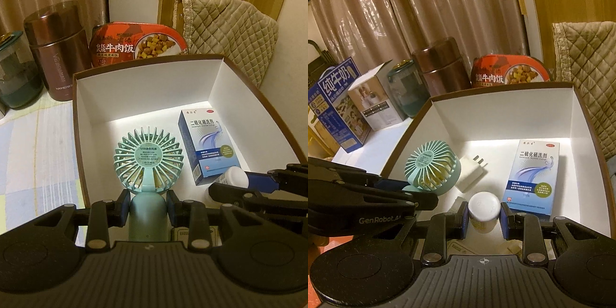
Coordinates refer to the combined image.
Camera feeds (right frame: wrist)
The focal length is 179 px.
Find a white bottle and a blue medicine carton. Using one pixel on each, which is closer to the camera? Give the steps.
White bottle: pixel (483, 211), depth ≈ 12.5 cm
Blue medicine carton: pixel (532, 176), depth ≈ 23.0 cm
Compare the depths: 12.5 < 23.0
Closer: white bottle
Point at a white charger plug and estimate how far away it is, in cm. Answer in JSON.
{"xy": [472, 174], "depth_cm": 28.5}
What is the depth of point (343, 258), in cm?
4.4
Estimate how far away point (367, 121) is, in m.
0.49
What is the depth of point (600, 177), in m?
0.14
